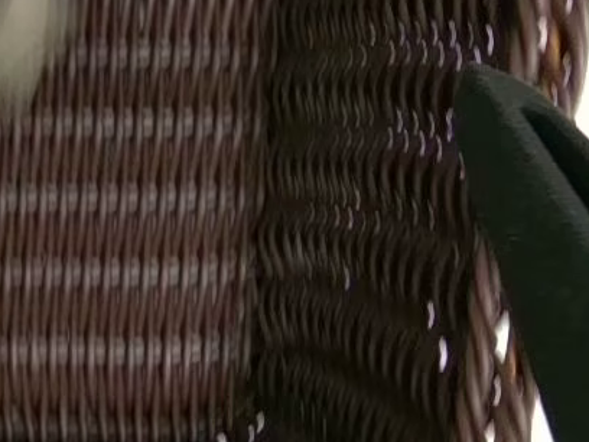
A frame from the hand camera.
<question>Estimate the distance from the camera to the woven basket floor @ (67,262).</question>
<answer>0.274 metres.</answer>
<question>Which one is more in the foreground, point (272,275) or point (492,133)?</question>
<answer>Point (492,133).</answer>
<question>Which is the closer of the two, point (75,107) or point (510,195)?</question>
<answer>Point (510,195).</answer>
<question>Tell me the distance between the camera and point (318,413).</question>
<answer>0.264 metres.</answer>
